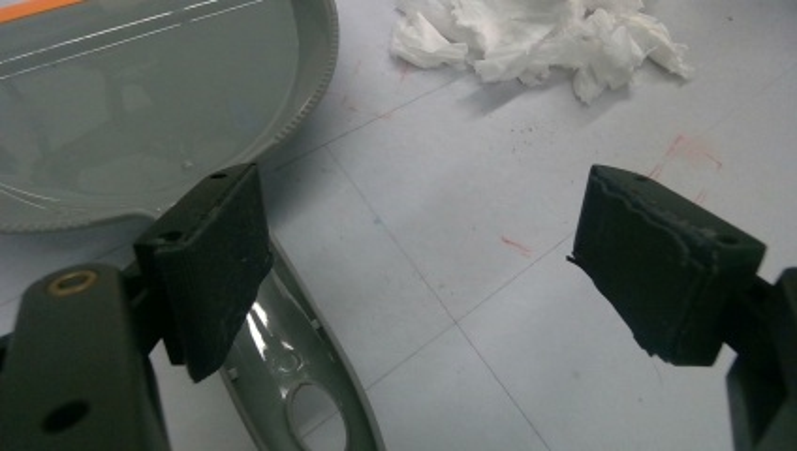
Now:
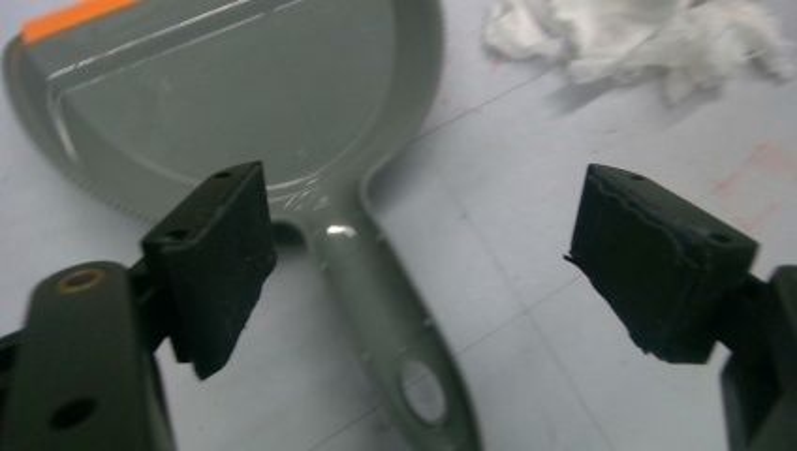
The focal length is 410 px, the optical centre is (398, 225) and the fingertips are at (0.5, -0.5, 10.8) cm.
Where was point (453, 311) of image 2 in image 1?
[369, 329]
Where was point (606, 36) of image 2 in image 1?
[508, 38]
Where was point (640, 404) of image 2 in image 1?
[603, 426]
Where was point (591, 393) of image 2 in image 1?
[542, 417]
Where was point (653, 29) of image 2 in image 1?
[551, 27]
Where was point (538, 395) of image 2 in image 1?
[478, 425]
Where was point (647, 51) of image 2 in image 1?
[550, 49]
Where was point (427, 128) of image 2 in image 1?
[334, 134]
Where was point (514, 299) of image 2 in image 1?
[439, 310]
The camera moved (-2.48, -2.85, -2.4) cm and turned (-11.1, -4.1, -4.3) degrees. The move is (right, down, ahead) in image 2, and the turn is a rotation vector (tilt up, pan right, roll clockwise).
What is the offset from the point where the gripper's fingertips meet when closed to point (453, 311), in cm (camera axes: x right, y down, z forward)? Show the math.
Match in image 1: (369, 329)
Lens distortion: small
With the camera's turn undone = (369, 329) rotated by (11.1, 4.1, 4.3) degrees = (394, 246)
Parallax in y = 246 − 311 = -65 px
Pixels from centre = 246 − 225 = 21 px
Depth = (focal length × move down − pixels from centre × move ahead) ÷ parallax = (410 × (-2.85) − 21 × (-2.4)) ÷ (-65) = (-1168.5 − (-50.4)) ÷ (-65) = -1118.1 ÷ (-65) = 17.2 cm
Right of the camera = (x − centre x) × depth ÷ focal length = (453 − 398) × 17.2 ÷ 410 = 2.3 cm
Down from the camera = (y − centre y) × depth ÷ focal length = (311 − 225) × 17.2 ÷ 410 = 3.6 cm
From the fingertips = (right, down, depth) − fingertips = (2.3, 3.6, 17.2) − (0.5, -0.5, 10.8) = (1.8, 4.1, 6.4) cm
If I closed now, would that point be between the fingertips? no
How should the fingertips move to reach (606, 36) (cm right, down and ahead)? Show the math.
Match in image 1: (508, 38)
Lens distortion: small
With the camera's turn undone = (508, 38) rotated by (11.1, 4.1, 4.3) degrees = (575, -63)
Parallax in y = -63 − 36 = -99 px
Pixels from centre = -63 − 225 = -288 px
Depth = (focal length × move down − pixels from centre × move ahead) ÷ parallax = (410 × (-2.85) − (-288) × (-2.4)) ÷ (-99) = (-1168.5 − 691.2) ÷ (-99) = -1859.7 ÷ (-99) = 18.8 cm
Right of the camera = (x − centre x) × depth ÷ focal length = (606 − 398) × 18.8 ÷ 410 = 9.5 cm
Down from the camera = (y − centre y) × depth ÷ focal length = (36 − 225) × 18.8 ÷ 410 = -8.7 cm
From the fingertips = (right, down, depth) − fingertips = (9.5, -8.7, 18.8) − (0.5, -0.5, 10.8) = (9.0, -8.2, 8.0) cm
If I closed now, would that point be between the fingertips? no
